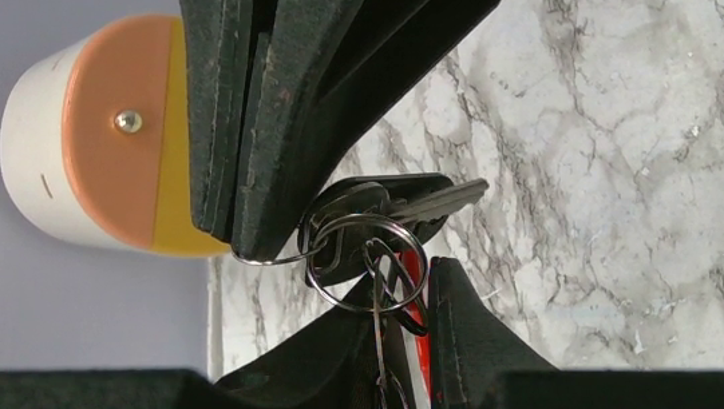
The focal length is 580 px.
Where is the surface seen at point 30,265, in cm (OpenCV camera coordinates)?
(-34.2, 6.3, 65.4)

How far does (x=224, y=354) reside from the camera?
0.762 metres

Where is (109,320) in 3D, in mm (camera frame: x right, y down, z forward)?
(-285, 132, 705)

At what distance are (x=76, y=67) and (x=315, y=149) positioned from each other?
18.76 inches

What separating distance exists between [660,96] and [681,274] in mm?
135

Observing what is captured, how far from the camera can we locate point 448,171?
0.544 m

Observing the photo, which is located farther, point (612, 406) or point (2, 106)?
point (2, 106)

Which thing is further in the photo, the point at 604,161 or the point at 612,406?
the point at 604,161

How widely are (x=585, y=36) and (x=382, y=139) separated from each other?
0.231 meters

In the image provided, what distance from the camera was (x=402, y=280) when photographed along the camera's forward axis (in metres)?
0.122

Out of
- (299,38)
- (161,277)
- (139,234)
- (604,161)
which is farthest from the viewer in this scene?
(161,277)

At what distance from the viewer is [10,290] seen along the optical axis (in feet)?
2.093

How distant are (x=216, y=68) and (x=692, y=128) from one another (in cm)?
40.1

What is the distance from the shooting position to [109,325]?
0.704 meters

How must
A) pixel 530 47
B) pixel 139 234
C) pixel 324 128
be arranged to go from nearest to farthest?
pixel 324 128 → pixel 530 47 → pixel 139 234

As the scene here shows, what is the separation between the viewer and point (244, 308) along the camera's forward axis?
0.741 m

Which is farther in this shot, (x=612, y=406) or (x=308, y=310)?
(x=308, y=310)

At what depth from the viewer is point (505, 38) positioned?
51.3 centimetres

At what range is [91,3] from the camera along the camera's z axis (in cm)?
75.8

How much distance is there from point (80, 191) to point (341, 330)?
47.6 cm

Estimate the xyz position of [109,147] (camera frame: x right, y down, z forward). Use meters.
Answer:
(-0.213, -0.049, 0.527)

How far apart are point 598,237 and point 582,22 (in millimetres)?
180

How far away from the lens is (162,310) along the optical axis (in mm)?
757
